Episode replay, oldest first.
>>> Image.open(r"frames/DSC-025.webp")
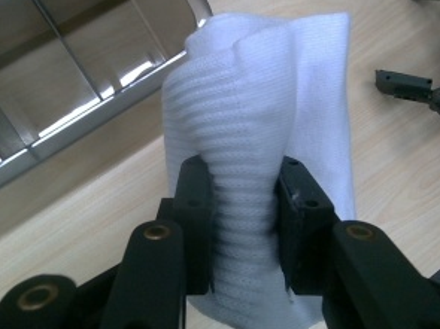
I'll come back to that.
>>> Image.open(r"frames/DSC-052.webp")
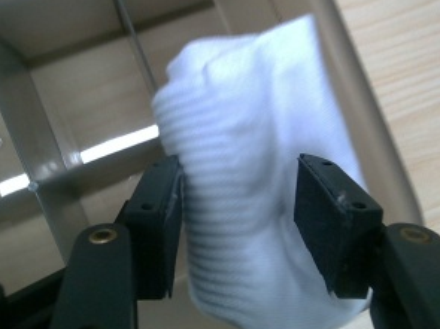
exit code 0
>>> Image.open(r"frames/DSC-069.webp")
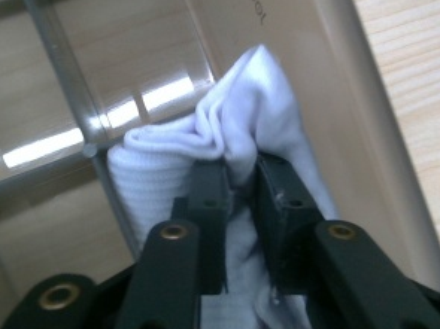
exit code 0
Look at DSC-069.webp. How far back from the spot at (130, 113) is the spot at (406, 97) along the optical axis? About 3.0 cm
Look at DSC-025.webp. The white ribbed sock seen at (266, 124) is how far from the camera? About 9.0 cm
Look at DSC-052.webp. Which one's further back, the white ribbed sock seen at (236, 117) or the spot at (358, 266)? The white ribbed sock seen at (236, 117)
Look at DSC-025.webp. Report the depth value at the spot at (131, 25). About 22.1 cm
